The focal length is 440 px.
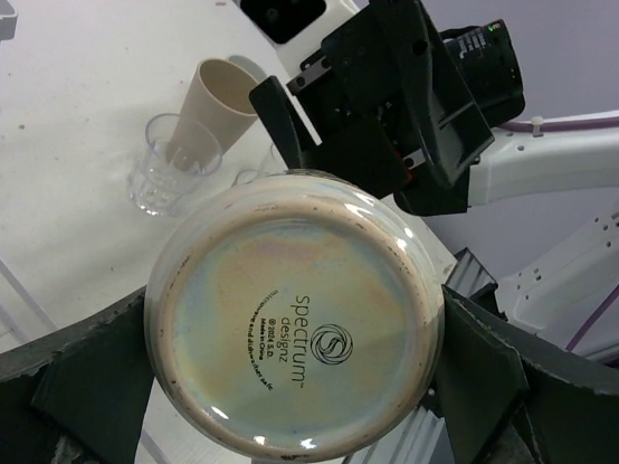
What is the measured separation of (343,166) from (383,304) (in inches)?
6.76

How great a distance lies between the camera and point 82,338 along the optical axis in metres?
0.09

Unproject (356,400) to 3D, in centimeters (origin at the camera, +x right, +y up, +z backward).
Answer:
(1.3, -4.7, -11.9)

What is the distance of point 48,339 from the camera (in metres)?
0.10

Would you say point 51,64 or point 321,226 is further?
point 51,64

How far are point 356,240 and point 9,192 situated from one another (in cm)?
43.2

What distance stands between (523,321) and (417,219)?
13.90 inches

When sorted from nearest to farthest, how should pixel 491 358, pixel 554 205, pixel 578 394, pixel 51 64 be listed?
1. pixel 578 394
2. pixel 491 358
3. pixel 51 64
4. pixel 554 205

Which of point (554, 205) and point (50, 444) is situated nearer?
point (50, 444)

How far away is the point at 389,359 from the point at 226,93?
0.49 meters

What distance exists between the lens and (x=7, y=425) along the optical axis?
0.226 ft

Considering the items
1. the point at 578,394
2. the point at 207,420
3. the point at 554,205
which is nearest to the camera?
the point at 578,394

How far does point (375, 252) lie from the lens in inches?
4.48

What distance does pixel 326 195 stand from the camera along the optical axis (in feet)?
0.37

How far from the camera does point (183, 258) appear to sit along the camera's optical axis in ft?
0.37

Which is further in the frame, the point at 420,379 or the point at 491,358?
the point at 420,379

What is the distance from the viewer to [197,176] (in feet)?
1.52

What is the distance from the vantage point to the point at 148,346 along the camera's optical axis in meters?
0.12

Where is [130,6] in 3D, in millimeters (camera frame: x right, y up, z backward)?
(-280, 352, -685)

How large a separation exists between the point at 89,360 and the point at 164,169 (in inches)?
15.41

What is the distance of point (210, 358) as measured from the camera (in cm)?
11.7

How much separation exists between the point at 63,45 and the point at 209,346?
595 mm

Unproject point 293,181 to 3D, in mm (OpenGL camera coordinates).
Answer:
(-4, 13, -116)
